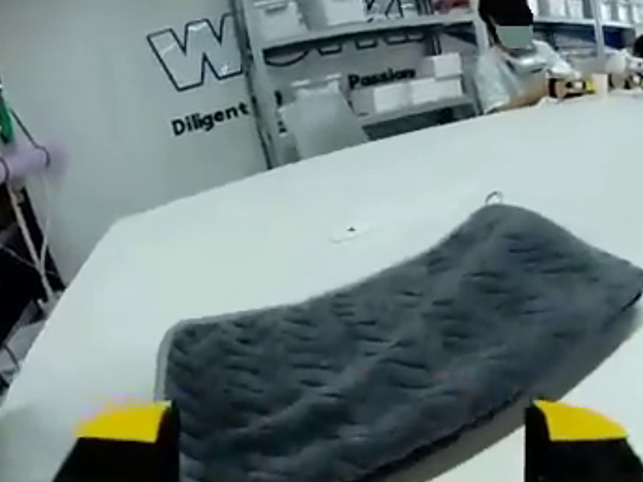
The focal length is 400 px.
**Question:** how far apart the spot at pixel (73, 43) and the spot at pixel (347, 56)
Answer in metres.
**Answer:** 2.10

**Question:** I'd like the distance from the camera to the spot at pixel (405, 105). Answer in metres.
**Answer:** 2.47

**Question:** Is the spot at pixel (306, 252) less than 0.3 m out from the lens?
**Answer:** No

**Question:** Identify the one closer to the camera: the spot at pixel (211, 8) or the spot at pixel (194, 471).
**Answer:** spot at pixel (194, 471)

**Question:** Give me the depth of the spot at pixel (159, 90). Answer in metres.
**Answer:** 2.44

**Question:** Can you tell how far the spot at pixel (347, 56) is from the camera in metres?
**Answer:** 2.88

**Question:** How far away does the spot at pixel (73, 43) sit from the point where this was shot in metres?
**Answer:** 2.02

